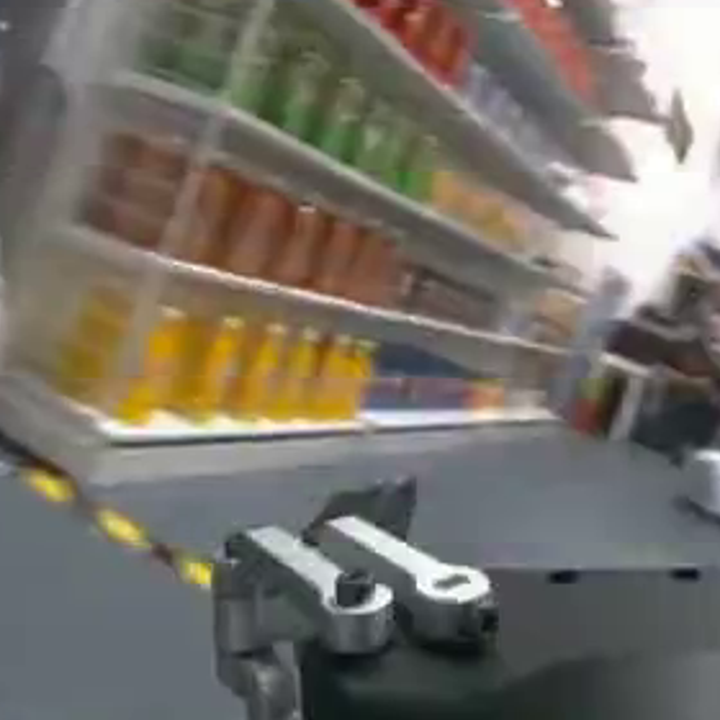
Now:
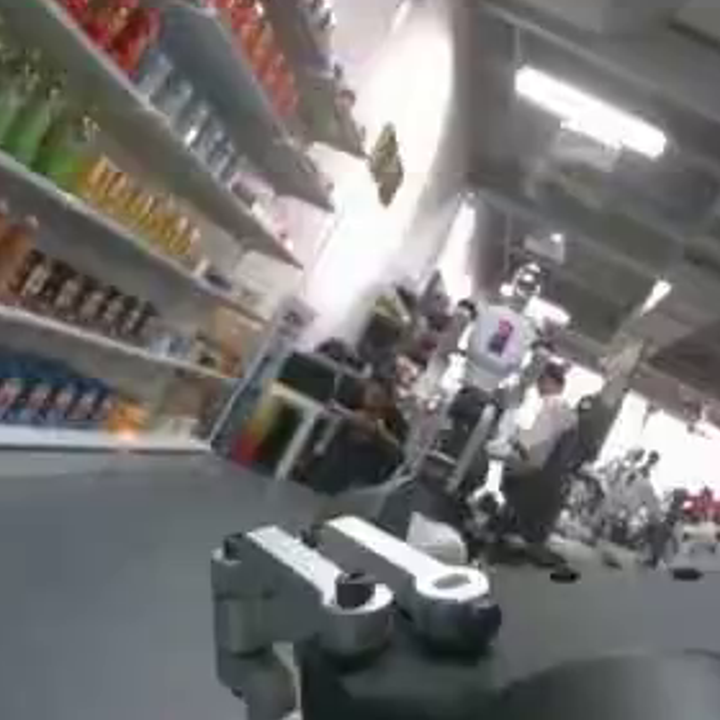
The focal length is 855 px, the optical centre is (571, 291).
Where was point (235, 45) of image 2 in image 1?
[536, 41]
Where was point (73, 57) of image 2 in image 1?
[412, 85]
